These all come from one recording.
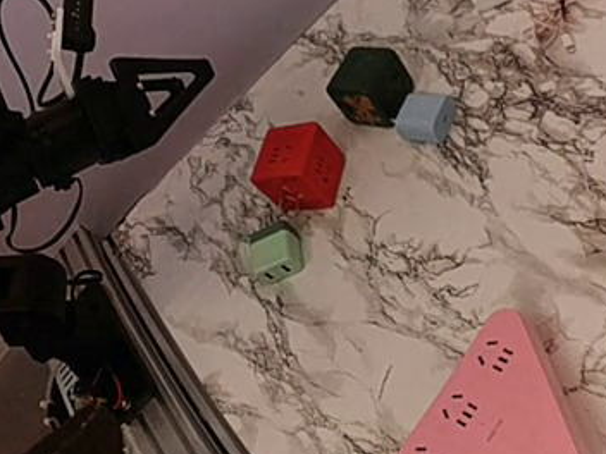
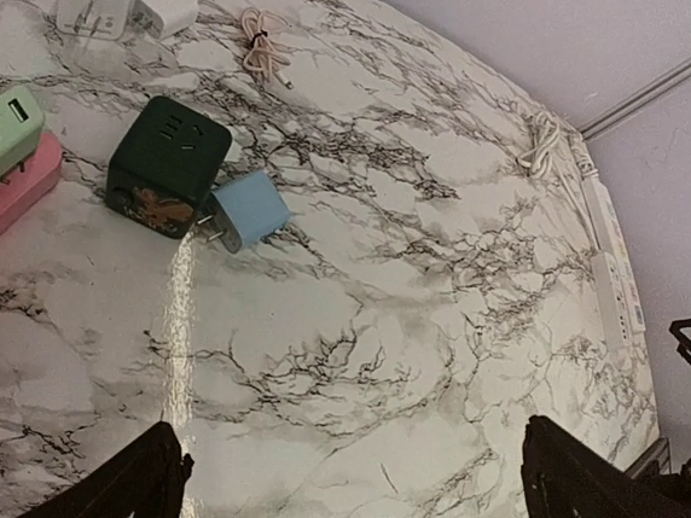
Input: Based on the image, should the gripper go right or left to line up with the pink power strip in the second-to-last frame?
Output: right
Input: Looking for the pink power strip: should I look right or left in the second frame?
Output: left
